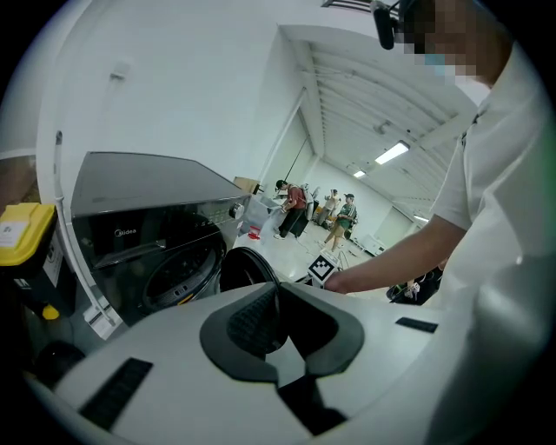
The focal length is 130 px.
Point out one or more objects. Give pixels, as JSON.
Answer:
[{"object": "machine", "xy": [147, 234]}, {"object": "door", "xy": [247, 268]}]

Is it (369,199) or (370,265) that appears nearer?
(370,265)

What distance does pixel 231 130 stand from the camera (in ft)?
3.453

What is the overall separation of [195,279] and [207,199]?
1.650 feet

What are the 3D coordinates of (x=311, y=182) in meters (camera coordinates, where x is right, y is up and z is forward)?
(1.342, 1.541, 4.979)

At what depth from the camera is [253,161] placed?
1.650 meters

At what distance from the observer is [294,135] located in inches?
100.49

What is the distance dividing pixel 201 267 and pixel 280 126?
6.562 feet

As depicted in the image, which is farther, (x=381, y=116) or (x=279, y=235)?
(x=279, y=235)

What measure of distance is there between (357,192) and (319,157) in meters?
2.024

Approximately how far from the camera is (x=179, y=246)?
323mm

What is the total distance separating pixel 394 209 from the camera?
4.366 meters

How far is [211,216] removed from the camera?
1.299 ft

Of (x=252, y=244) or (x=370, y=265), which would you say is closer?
(x=370, y=265)

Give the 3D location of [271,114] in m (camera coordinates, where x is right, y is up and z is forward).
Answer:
(-0.074, 1.340, 1.363)

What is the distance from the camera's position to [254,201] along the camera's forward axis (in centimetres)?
170.8

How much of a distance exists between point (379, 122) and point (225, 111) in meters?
2.333

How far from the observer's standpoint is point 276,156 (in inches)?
94.80
